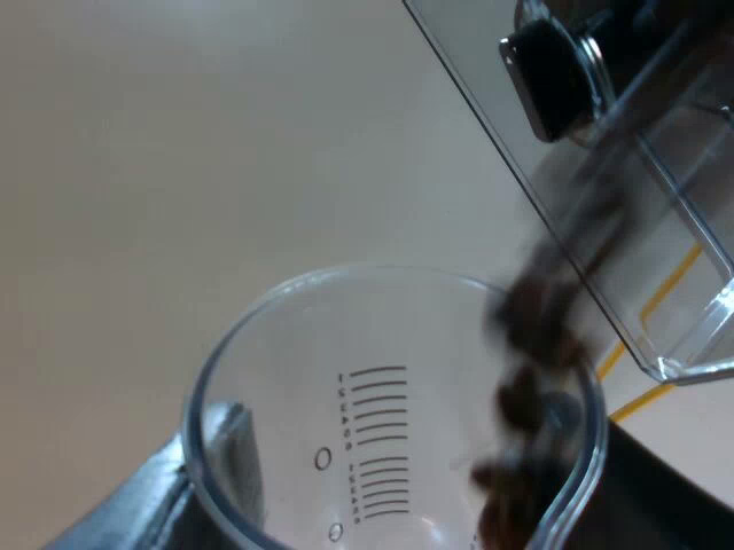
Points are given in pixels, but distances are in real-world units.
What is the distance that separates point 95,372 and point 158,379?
66mm

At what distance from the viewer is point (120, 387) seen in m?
0.758

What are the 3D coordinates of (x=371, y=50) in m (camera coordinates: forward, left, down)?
(0.883, 0.006, -0.306)

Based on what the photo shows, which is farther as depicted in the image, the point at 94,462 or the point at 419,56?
the point at 419,56

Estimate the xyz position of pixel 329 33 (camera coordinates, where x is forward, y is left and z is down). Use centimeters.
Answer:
(88.9, 5.9, -32.9)

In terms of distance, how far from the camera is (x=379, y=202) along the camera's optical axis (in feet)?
2.871

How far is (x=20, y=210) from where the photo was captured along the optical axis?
2.447ft

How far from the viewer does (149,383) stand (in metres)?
0.762

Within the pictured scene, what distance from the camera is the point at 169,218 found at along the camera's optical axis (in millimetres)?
791

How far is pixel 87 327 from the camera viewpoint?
758 mm

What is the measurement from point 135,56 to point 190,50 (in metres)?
0.064

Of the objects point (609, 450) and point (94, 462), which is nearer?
point (609, 450)

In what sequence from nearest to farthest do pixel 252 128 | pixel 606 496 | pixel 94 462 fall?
pixel 606 496
pixel 94 462
pixel 252 128

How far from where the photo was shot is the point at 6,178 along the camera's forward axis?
74.2 cm

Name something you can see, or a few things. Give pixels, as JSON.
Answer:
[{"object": "glass", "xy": [389, 401]}]

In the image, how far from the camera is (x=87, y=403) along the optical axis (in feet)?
2.458

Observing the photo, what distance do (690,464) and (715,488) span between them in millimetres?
40

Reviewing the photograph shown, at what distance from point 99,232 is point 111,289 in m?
0.065
